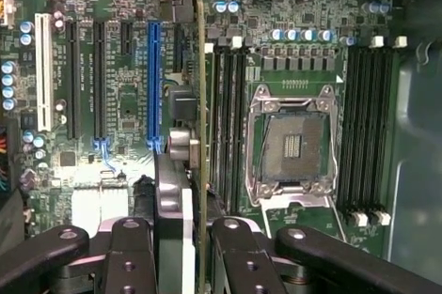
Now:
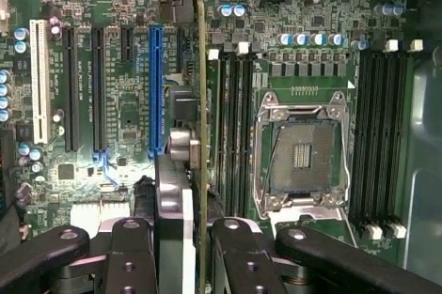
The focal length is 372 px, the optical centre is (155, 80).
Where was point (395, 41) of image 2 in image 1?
[381, 38]
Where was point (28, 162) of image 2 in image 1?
[32, 148]
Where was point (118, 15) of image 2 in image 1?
[119, 10]
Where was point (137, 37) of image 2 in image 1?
[137, 31]
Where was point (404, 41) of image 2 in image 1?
[390, 38]
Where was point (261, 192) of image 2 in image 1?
[253, 180]
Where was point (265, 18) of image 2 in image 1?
[258, 14]
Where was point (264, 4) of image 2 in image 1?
[257, 1]
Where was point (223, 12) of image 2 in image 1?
[218, 8]
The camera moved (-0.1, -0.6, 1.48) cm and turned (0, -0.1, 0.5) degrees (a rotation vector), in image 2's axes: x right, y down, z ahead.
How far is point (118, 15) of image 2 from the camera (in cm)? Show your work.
Match in image 1: (119, 10)
Lens distortion: small
With the camera's turn undone = (119, 10) rotated by (0, 0.1, -0.5) degrees = (119, 10)
Shift in y = 10 − 15 = -5 px, too small to triangulate
Depth by eye ≈ 26.6 cm
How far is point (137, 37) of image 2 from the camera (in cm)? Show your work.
Match in image 1: (137, 31)
Lens distortion: small
With the camera's turn undone = (137, 31) rotated by (0, 0.1, -0.5) degrees = (137, 31)
Shift in y = 31 − 37 = -6 px, too small to triangulate
Depth by eye ≈ 26.8 cm
